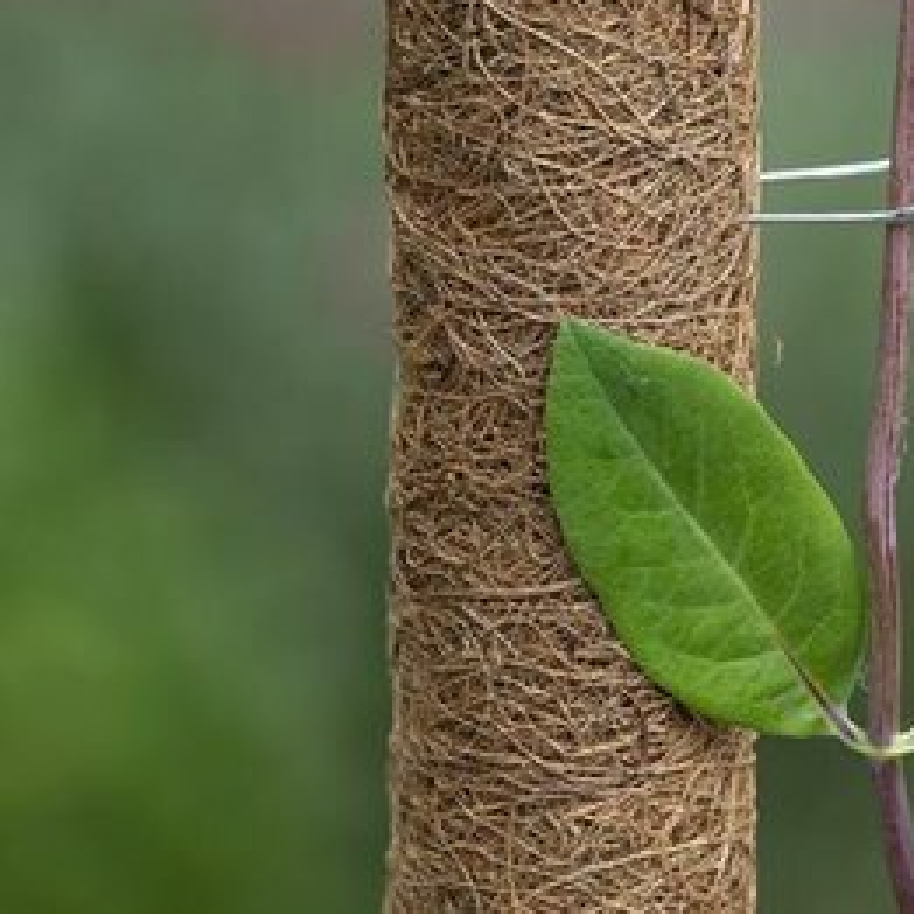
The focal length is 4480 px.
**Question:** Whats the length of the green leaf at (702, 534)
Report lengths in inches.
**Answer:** About 2.1 in

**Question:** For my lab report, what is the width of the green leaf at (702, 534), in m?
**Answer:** About 0.027 m

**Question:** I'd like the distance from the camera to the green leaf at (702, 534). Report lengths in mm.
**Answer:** About 485 mm

